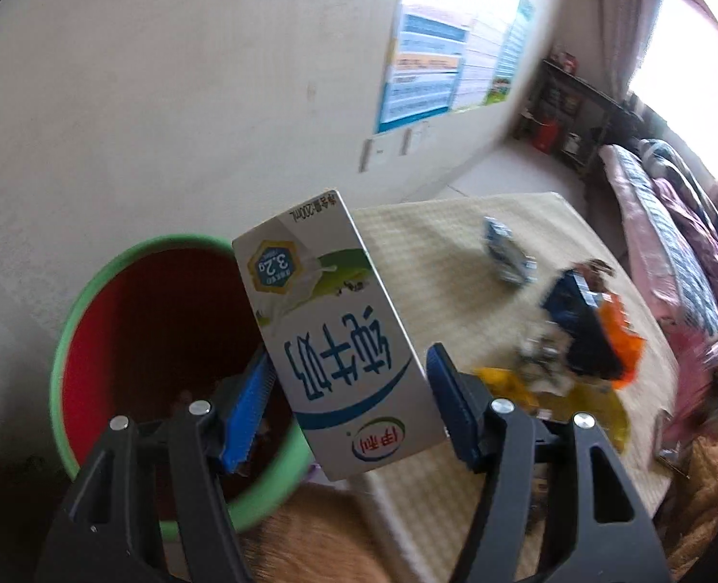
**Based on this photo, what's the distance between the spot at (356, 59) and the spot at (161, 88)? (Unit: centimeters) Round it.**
Straight-line distance, the spot at (356, 59) to the spot at (161, 88): 32 centimeters.

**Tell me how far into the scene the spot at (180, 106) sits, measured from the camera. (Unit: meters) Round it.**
The z-distance from the camera to the spot at (180, 106) is 0.24 meters.

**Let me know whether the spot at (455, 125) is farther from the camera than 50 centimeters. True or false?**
true

